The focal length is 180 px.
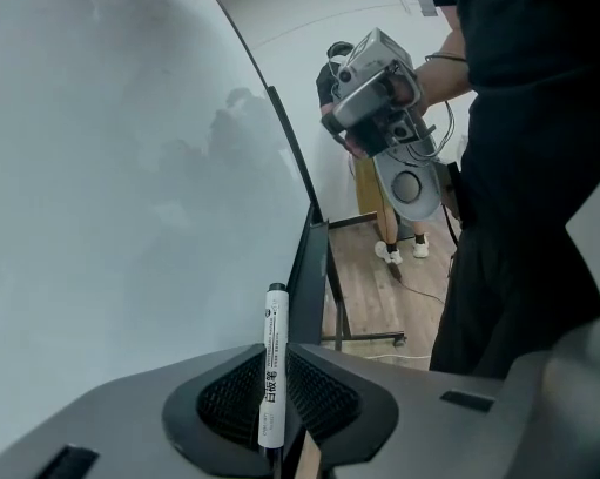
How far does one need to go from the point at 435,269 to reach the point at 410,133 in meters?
1.18

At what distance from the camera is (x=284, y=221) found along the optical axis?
29.1 centimetres

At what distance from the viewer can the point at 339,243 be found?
1.70 m

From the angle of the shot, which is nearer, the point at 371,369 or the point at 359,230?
the point at 371,369

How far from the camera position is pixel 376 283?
3.781ft

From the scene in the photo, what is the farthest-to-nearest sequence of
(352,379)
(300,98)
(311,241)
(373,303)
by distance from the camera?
1. (300,98)
2. (373,303)
3. (311,241)
4. (352,379)

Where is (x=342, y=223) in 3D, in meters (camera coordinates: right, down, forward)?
(0.461, -0.175, 1.944)

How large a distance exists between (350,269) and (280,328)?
1.32 meters

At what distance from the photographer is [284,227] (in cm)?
28.6

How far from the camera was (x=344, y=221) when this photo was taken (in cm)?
192.7

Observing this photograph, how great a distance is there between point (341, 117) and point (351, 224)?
5.984ft

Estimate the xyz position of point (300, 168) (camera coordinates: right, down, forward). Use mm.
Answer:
(3, -186, 454)

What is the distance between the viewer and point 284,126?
401 mm

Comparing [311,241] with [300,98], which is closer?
[311,241]

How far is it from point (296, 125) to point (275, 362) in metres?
1.85

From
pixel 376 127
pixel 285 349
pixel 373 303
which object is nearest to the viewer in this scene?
pixel 285 349

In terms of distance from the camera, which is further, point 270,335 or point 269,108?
point 269,108

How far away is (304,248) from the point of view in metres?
0.32

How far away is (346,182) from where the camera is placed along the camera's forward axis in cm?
173.2

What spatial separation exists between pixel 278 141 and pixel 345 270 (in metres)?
1.18

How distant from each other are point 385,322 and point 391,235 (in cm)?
61.7

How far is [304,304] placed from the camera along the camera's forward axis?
0.712ft

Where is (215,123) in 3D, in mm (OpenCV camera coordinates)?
(-86, -127, 161)
